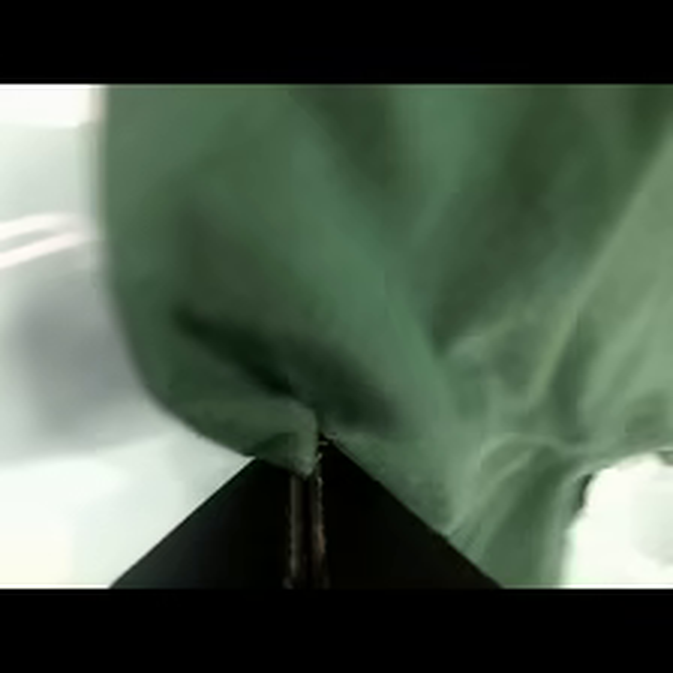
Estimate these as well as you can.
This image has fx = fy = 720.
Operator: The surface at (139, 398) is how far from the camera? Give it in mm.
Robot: 147
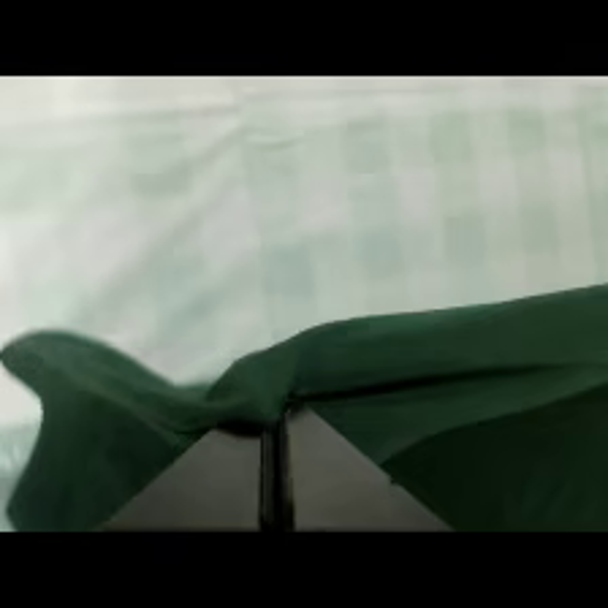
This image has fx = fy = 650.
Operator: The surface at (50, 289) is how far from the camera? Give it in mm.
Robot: 392
